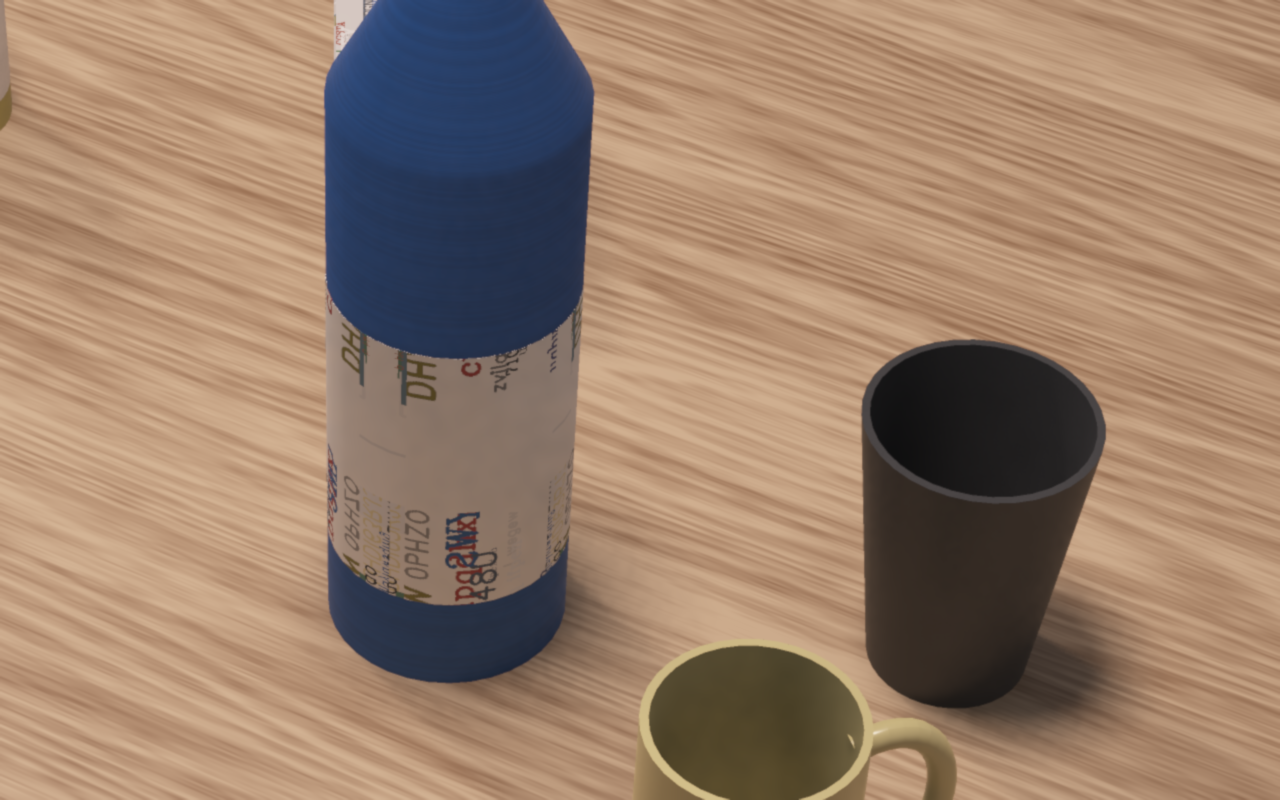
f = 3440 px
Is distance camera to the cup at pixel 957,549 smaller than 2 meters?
Yes
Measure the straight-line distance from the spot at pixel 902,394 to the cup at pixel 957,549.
0.07 meters
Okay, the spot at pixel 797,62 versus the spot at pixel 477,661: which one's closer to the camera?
The spot at pixel 477,661
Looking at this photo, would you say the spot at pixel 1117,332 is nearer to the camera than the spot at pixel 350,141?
No
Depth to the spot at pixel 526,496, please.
1.19 meters
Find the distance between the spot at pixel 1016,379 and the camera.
1.23 meters
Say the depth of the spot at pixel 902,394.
1.22 meters
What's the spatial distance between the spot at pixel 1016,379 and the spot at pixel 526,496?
0.18 meters
